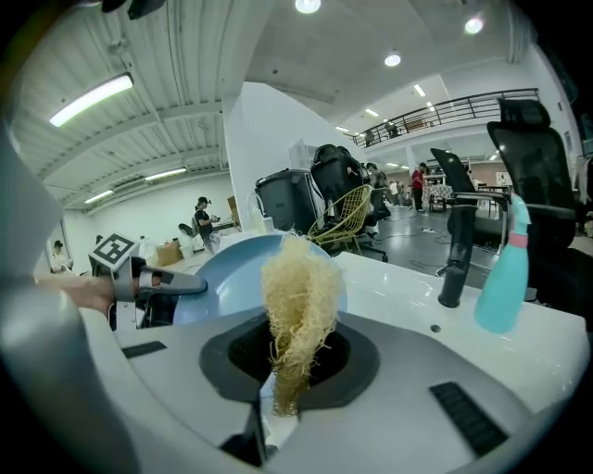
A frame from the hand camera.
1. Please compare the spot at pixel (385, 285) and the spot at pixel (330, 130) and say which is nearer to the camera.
The spot at pixel (385, 285).
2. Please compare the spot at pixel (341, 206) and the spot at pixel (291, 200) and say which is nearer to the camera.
The spot at pixel (341, 206).
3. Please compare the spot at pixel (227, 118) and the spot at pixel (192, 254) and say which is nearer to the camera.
The spot at pixel (227, 118).
